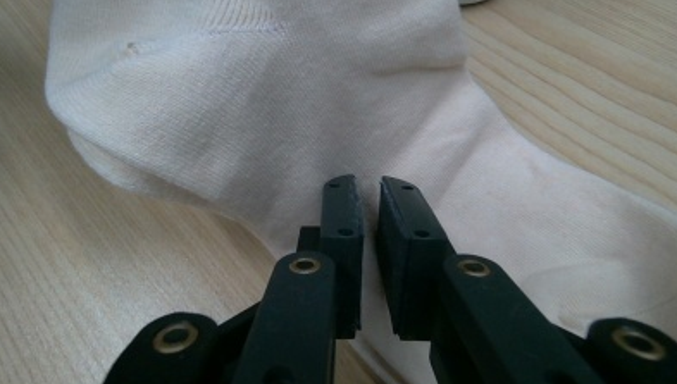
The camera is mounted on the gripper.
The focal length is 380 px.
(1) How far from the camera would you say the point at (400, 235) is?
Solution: around 7.2 centimeters
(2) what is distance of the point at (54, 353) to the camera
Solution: around 9.9 centimeters
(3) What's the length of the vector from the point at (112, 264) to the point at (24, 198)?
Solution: around 4.2 centimeters
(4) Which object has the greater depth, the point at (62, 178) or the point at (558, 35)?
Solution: the point at (558, 35)
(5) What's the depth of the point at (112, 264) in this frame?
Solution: around 11.0 centimeters
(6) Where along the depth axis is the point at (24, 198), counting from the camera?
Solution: around 12.2 centimeters
